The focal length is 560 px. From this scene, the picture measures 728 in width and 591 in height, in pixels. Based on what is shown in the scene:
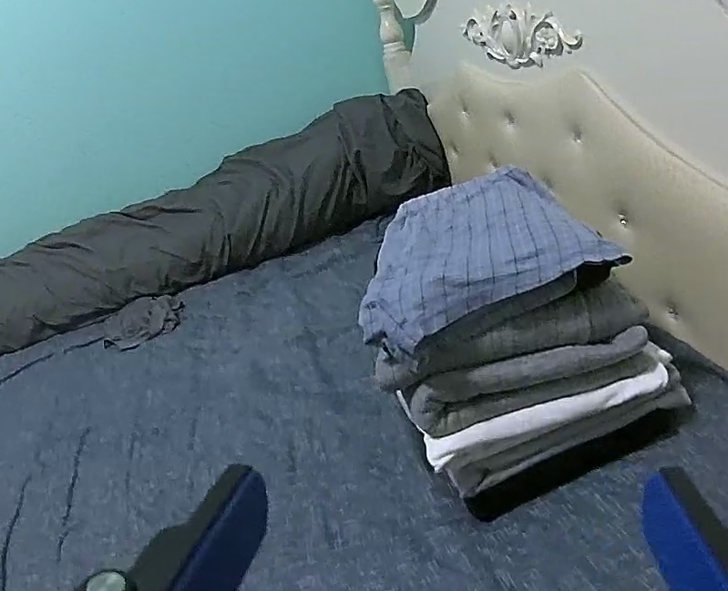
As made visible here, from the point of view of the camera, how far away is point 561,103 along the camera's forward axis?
72.5 centimetres

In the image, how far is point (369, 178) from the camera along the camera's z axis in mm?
1229

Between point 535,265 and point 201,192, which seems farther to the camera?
point 201,192

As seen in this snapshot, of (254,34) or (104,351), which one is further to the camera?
(254,34)

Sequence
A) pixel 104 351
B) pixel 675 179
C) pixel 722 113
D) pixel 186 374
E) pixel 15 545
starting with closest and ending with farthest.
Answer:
pixel 722 113
pixel 675 179
pixel 15 545
pixel 186 374
pixel 104 351

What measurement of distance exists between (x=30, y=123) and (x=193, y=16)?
1.725ft

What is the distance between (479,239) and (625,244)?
0.919ft

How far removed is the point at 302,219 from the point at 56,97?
2.610 ft

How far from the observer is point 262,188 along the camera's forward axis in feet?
4.20

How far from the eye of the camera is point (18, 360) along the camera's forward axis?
3.781ft

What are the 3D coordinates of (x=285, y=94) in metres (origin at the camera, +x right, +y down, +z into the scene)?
(-0.224, -0.540, 1.448)

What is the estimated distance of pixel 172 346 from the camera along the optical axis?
1056 millimetres

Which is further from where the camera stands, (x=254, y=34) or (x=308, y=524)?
(x=254, y=34)

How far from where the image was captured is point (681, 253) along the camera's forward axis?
576 mm

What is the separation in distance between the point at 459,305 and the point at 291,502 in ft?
1.06

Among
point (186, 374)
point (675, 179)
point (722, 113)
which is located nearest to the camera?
point (722, 113)

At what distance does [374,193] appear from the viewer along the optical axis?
124.5cm

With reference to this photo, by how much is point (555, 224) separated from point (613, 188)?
229 millimetres

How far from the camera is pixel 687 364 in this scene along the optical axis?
1.867 feet

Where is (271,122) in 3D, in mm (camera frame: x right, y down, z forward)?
(-261, -466, 1468)

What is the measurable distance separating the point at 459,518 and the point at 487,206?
0.32 metres

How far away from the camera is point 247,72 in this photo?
1.40m

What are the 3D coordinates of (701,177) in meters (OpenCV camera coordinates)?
(0.355, -0.133, 0.516)
